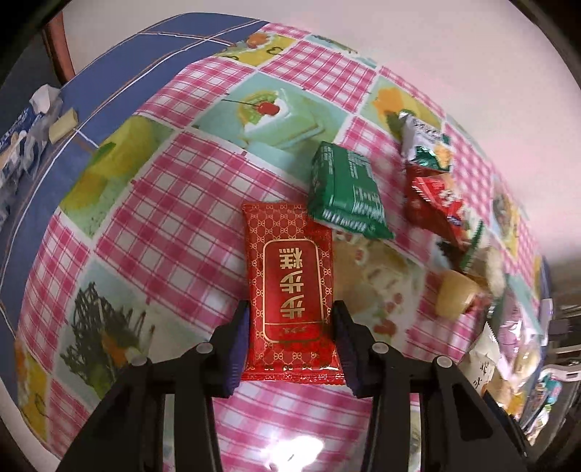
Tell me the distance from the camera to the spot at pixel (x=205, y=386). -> Roughly 61 mm.
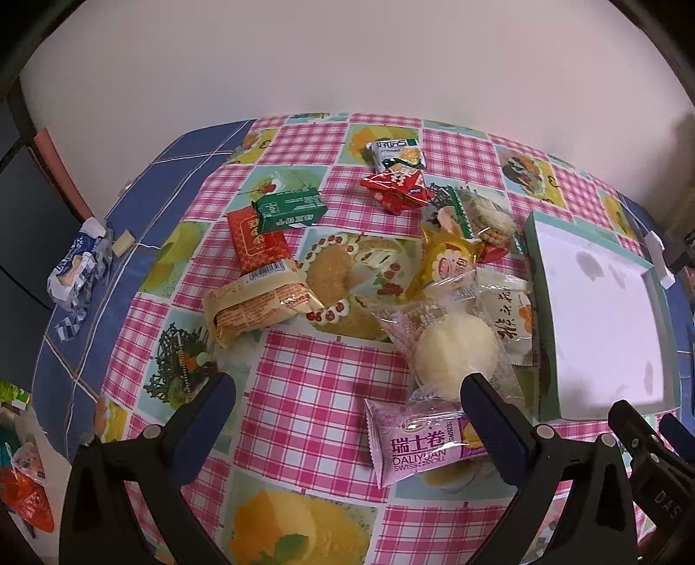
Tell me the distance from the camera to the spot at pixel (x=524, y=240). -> Roughly 259 mm.
